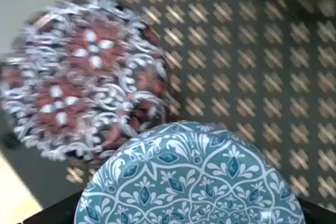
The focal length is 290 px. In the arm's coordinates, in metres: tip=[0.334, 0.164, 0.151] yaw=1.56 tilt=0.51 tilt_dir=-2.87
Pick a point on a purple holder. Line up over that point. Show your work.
Purple holder: pixel (87, 78)
Where the gripper would land: (181, 201)
Gap right in the image ≈ -0.029 m
Gap up in the image ≈ 0.042 m
Image right, in the arm's axes = (cos(yaw), sin(yaw)) = (cos(1.56), sin(1.56)) = (0.011, 1.000)
Image up, in the arm's axes = (-sin(yaw), cos(yaw)) = (-1.000, 0.011)
Move = gap right × image right + gap up × image up = -0.029 × (0.011, 1.000) + 0.042 × (-1.000, 0.011) = (-0.042, -0.029) m
Goal = tip + move = (0.334, 0.164) + (-0.042, -0.029) = (0.292, 0.135) m
Length of the move = √((-0.042)² + (-0.029)²) = 0.051 m
Lined up to begin with (within 0.02 m)? 0.051 ≥ 0.02, so no
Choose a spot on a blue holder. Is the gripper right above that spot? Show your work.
Blue holder: pixel (190, 217)
Where the gripper would land: (181, 201)
Gap right in the image ≈ 0.005 m
Gap up in the image ≈ -0.003 m
Image right, in the arm's axes = (cos(yaw), sin(yaw)) = (cos(1.56), sin(1.56)) = (0.011, 1.000)
Image up, in the arm's axes = (-sin(yaw), cos(yaw)) = (-1.000, 0.011)
Move = gap right × image right + gap up × image up = 0.005 × (0.011, 1.000) + (-0.003) × (-1.000, 0.011) = (0.003, 0.005) m
Goal = tip + move = (0.334, 0.164) + (0.003, 0.005) = (0.337, 0.169) m
Length of the move = √(0.003² + 0.005²) = 0.006 m
Lined up (within 0.02 m)? 0.006 < 0.02, so yes
